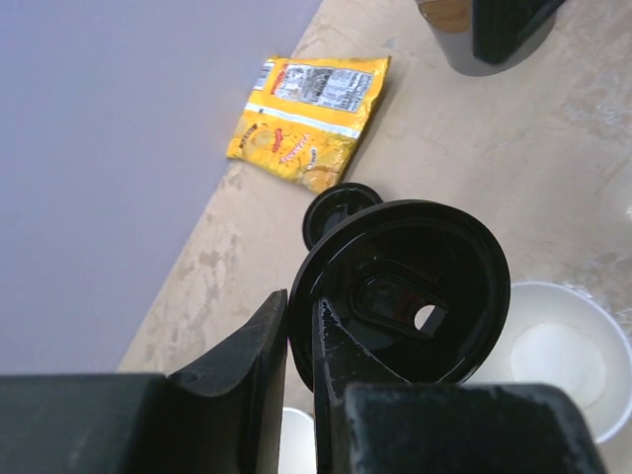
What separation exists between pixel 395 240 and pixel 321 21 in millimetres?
533

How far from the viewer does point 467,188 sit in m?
0.358

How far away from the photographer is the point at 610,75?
1.022 ft

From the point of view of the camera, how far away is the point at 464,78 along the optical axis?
0.394 metres

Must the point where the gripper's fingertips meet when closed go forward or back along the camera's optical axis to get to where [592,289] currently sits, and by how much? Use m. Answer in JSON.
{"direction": "forward", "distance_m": 0.129}

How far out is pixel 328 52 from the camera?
1.770ft

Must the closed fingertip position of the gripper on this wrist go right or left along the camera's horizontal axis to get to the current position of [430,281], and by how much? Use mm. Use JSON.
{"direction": "right", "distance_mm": 55}

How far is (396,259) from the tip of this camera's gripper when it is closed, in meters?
0.044

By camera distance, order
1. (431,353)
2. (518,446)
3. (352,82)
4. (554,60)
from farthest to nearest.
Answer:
1. (352,82)
2. (554,60)
3. (431,353)
4. (518,446)

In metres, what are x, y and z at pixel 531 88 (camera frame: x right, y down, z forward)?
(0.192, -0.139, 0.349)

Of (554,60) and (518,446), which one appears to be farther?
(554,60)

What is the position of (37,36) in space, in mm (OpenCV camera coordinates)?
(-305, -218, 407)

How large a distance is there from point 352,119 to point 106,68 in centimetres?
30.2

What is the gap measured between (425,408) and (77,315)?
65.2 cm

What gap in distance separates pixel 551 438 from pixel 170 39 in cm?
57.0

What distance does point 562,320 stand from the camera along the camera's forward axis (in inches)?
11.14

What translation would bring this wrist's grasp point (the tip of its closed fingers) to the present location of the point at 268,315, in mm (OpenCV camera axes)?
(-8, -1, -30)

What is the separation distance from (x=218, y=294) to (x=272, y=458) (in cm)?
45.3

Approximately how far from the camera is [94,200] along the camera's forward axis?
1.675 feet

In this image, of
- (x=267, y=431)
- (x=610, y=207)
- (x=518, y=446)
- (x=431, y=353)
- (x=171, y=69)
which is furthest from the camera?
(x=171, y=69)

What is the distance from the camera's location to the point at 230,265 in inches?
21.00

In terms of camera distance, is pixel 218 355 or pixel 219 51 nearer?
pixel 218 355

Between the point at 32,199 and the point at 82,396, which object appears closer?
the point at 82,396

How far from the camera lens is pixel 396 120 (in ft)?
1.418

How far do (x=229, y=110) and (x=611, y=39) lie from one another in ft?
1.500

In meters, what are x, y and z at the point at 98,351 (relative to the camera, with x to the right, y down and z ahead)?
(-0.356, 0.176, 0.605)

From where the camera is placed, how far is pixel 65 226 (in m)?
0.502
